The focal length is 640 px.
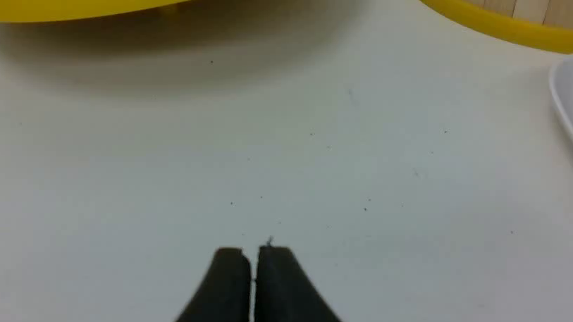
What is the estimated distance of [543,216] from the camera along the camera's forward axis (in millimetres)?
304

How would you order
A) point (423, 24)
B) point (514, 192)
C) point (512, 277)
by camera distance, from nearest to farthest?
point (512, 277) → point (514, 192) → point (423, 24)

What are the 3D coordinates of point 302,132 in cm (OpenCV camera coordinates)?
(0.9, -1.6, 34.8)

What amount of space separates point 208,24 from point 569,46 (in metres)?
0.226

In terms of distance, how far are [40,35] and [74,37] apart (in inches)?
0.98

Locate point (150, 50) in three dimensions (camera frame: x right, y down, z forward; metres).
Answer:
(-0.088, -0.072, 0.406)

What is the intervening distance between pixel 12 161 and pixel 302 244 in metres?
0.162

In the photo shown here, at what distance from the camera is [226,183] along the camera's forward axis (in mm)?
319

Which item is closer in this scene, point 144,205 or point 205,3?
point 144,205

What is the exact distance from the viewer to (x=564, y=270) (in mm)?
282

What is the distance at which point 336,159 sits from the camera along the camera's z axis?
1.089ft

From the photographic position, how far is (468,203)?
1.017 feet

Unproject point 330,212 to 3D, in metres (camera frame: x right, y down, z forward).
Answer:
(0.021, 0.024, 0.305)

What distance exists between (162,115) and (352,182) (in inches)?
4.59

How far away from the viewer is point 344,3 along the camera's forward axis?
44.7 cm

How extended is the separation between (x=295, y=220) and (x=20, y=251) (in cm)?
12.7

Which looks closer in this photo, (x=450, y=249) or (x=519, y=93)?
(x=450, y=249)

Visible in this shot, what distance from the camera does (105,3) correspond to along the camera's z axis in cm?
30.0

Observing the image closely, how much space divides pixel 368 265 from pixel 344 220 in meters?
0.027

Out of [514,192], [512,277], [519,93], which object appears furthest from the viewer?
[519,93]

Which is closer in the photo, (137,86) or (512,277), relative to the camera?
(512,277)

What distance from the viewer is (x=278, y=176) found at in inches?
12.68

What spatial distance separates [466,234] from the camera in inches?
11.66
